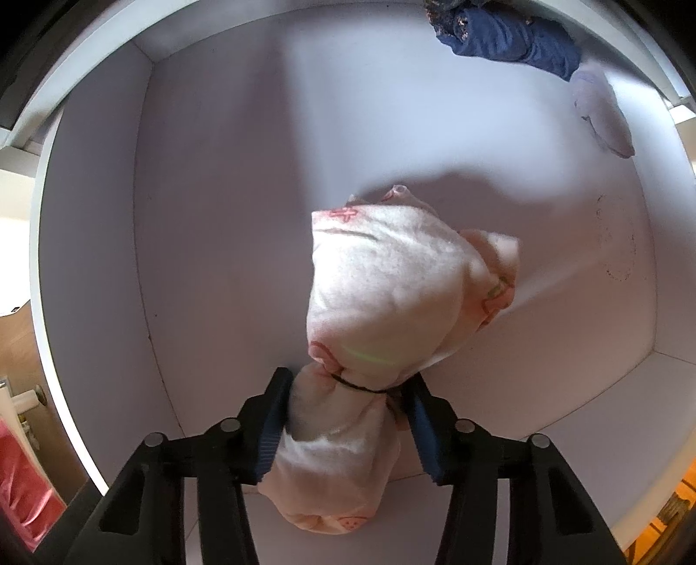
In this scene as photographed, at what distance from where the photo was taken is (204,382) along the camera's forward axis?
15.8 cm

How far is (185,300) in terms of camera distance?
0.509 ft

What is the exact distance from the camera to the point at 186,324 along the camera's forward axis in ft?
0.51

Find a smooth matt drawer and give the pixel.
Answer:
(217, 217)
